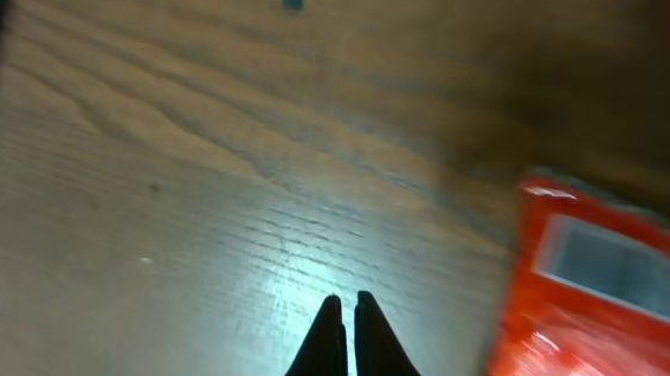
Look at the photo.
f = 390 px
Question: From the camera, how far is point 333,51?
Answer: It's 15 cm away.

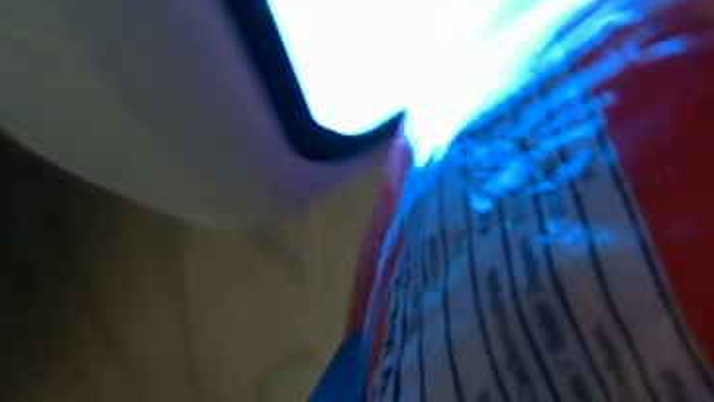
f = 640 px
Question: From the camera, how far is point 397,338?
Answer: It's 7 cm away.

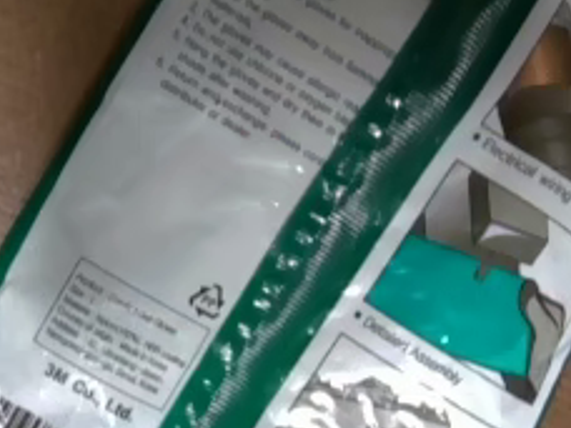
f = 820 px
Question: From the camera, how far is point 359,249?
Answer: It's 19 cm away.

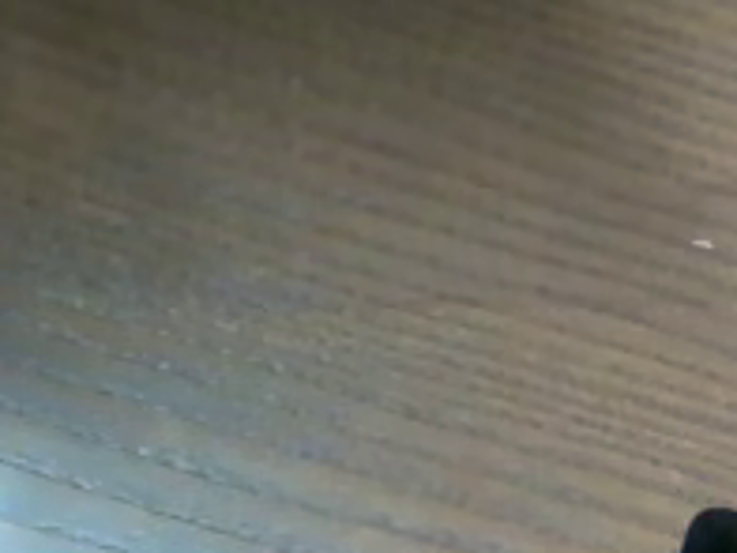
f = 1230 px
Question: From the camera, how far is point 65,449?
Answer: It's 18 cm away.

